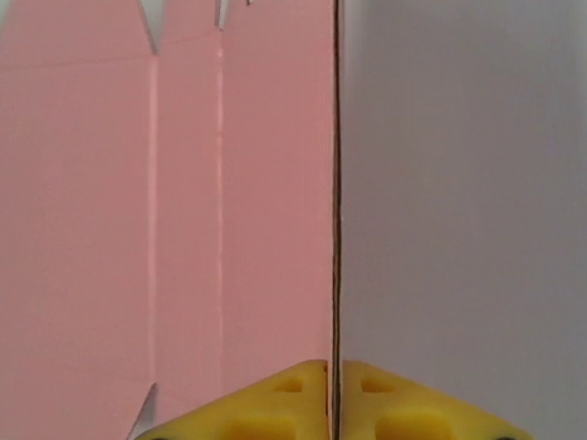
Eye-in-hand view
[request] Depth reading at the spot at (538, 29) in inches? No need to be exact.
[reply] 9 inches
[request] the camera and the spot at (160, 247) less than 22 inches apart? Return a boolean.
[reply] true
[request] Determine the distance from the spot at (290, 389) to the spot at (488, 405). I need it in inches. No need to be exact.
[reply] 7 inches
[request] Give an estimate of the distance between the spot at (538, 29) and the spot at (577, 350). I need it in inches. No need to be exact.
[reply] 6 inches
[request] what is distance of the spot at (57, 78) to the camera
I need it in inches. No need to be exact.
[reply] 10 inches
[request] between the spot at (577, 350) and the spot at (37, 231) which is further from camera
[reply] the spot at (37, 231)
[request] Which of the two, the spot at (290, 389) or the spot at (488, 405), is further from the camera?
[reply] the spot at (488, 405)
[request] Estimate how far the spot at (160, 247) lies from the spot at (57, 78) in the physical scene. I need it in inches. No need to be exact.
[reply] 4 inches
